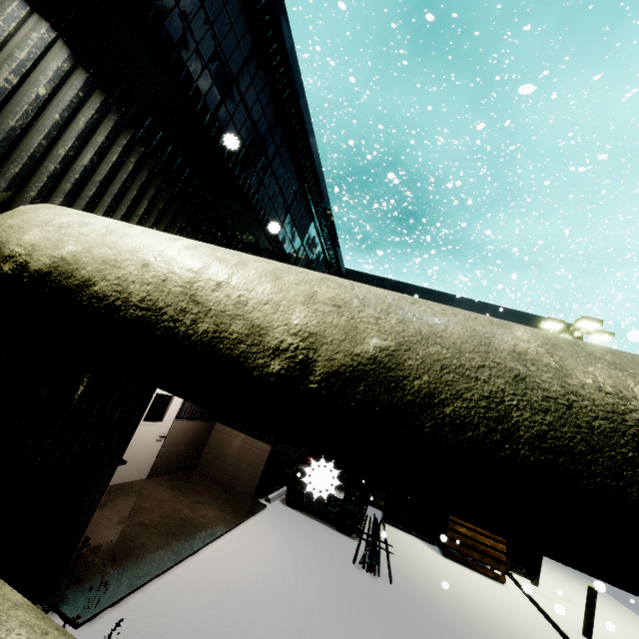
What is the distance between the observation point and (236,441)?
982cm

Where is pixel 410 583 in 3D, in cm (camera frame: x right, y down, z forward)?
(223, 645, 780)

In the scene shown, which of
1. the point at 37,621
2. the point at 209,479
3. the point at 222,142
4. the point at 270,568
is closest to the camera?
the point at 37,621

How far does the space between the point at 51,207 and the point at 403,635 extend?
797cm

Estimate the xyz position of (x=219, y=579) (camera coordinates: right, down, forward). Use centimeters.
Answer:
(-162, 421, 517)

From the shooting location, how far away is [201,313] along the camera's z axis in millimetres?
1679

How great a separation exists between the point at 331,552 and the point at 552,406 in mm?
8520

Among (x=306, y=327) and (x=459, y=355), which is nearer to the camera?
(x=459, y=355)

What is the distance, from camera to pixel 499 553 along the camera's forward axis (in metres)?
10.8

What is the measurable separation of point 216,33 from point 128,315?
151 inches

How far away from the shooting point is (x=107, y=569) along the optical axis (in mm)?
4383

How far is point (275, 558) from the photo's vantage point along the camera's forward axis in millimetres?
6504

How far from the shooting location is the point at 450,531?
1128cm

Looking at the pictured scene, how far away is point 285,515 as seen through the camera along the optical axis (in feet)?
29.7

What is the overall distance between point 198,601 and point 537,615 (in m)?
9.91

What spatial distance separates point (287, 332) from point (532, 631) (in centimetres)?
1112

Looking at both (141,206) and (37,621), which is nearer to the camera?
(37,621)

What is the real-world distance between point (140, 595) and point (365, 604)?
164 inches

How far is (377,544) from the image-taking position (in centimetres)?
960

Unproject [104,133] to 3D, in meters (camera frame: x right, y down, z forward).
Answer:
(-1.87, -1.62, 2.77)

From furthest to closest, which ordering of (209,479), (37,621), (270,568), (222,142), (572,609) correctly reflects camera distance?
(572,609) → (209,479) → (270,568) → (222,142) → (37,621)

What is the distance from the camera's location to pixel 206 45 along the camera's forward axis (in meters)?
3.65

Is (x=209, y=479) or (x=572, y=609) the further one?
(x=572, y=609)
